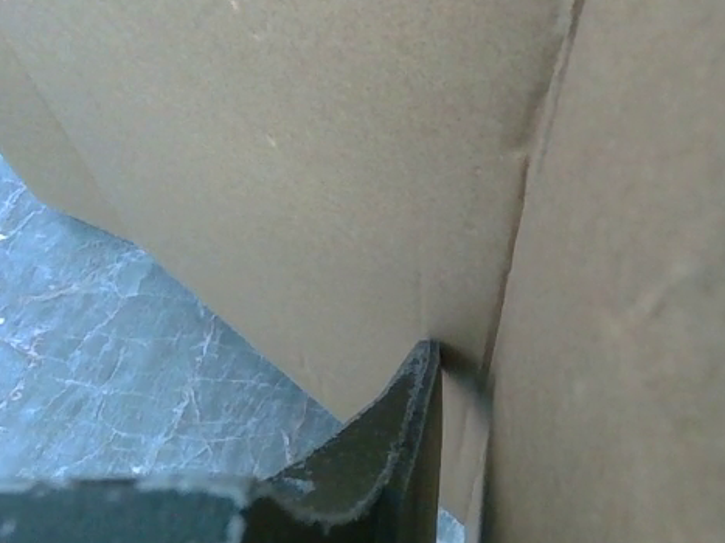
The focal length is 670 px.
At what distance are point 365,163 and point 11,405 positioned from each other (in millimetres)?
225

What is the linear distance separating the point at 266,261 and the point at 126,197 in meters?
0.08

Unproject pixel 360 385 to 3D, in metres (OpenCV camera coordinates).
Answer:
(0.000, 0.034, 0.204)

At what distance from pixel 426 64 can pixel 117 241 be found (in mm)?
254

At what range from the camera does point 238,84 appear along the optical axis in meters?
0.14

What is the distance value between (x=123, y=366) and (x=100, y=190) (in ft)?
0.25

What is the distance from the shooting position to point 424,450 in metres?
0.10

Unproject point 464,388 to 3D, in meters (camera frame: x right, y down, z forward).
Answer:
(0.023, 0.026, 0.145)

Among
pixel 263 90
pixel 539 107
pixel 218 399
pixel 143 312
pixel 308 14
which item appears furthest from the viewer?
pixel 143 312

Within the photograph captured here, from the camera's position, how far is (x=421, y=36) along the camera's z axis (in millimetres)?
98

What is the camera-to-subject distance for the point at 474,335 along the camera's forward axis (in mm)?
135

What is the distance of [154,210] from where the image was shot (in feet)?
0.77

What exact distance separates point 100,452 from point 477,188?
224 millimetres

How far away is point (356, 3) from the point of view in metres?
0.10

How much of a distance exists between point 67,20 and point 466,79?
124 millimetres

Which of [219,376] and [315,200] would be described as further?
[219,376]

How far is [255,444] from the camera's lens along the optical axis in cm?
27.8

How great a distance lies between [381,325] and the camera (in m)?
0.17

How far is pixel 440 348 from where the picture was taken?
0.466ft

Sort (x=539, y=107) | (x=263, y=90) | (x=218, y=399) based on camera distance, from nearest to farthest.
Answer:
1. (x=539, y=107)
2. (x=263, y=90)
3. (x=218, y=399)

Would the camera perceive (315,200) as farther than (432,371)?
Yes

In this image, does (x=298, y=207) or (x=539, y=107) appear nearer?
(x=539, y=107)

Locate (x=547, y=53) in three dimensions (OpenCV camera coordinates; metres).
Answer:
(0.024, -0.029, 0.085)
